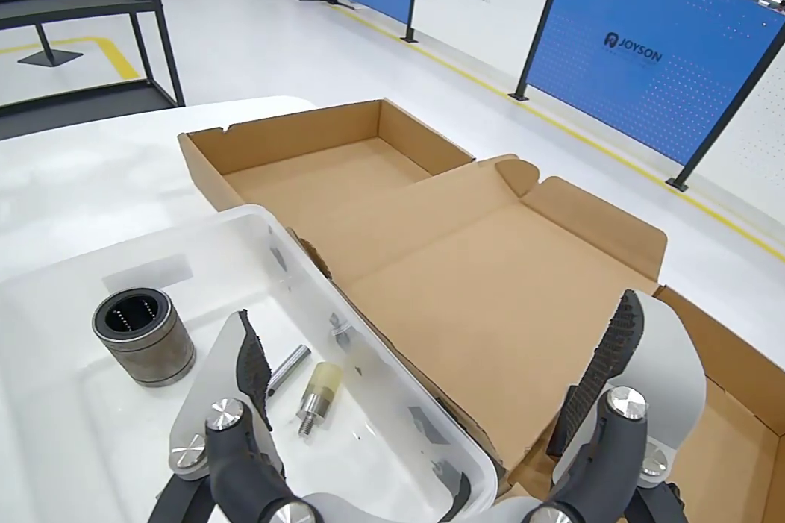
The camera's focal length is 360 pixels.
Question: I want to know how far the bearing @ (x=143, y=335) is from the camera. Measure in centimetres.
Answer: 25.6 centimetres

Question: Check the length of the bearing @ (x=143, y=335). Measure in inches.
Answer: 3.2 inches

